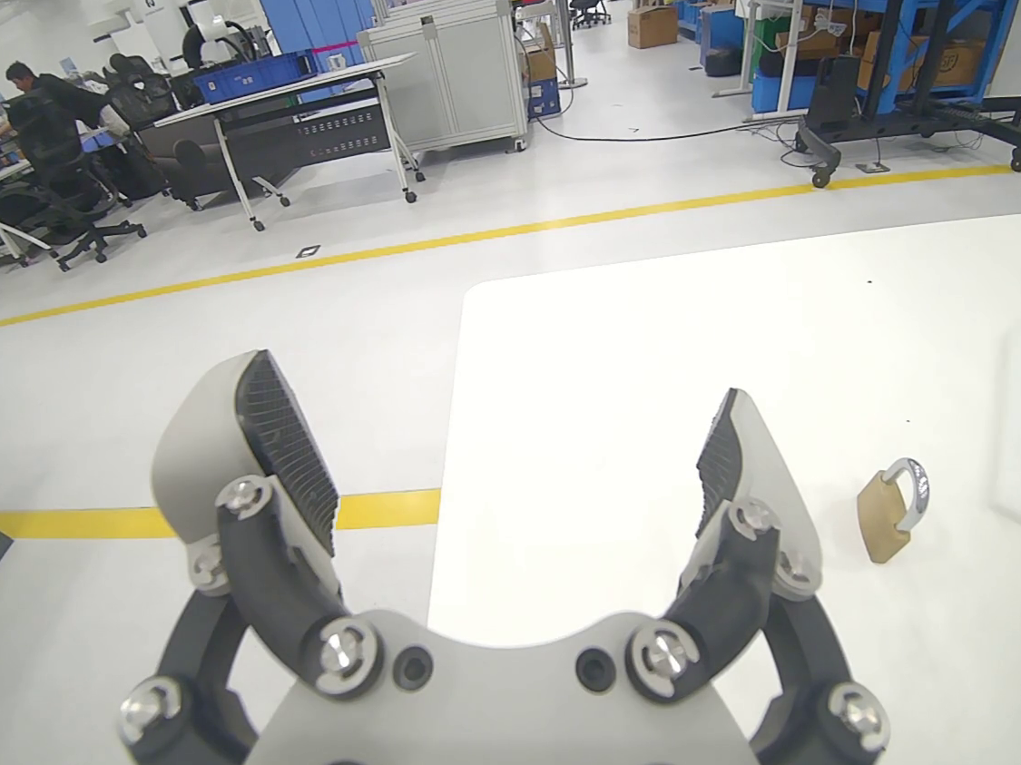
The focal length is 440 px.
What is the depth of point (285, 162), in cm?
270.9
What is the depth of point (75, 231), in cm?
322.8
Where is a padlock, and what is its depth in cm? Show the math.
Position in the image: (888, 510)
Edges: (865, 487), (914, 527)
Size in pixels = √((914 − 865)² + (527 − 487)²) = 63 px
Actual size ≈ 3.5 cm
Distance from the camera = focal length × actual size ÷ size in pixels = 440 × 3.5 ÷ 63 = 24.4 cm
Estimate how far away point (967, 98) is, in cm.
223.7
